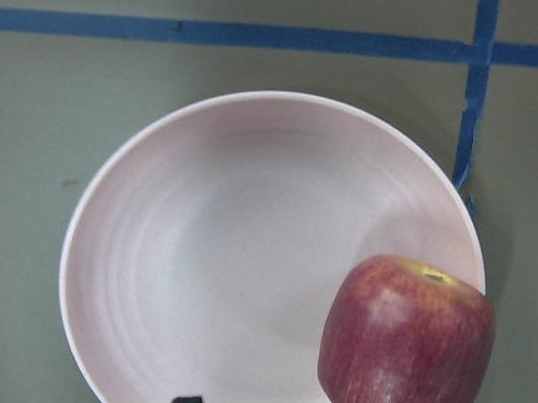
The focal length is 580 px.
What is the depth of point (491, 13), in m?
0.263
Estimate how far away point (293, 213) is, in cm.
28.5
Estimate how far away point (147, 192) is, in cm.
27.3
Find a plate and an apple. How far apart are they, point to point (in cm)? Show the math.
Plate: pixel (217, 235), depth ≈ 28.7 cm
Apple: pixel (407, 336), depth ≈ 23.1 cm
Gap in the image plane ≈ 9.7 cm
Depth gap = 28.7 - 23.1 = 5.6 cm
Straight-line distance = sqrt(gap in the image plane^2 + depth gap^2) = sqrt(9.7^2 + 5.6^2) = 11.2 cm
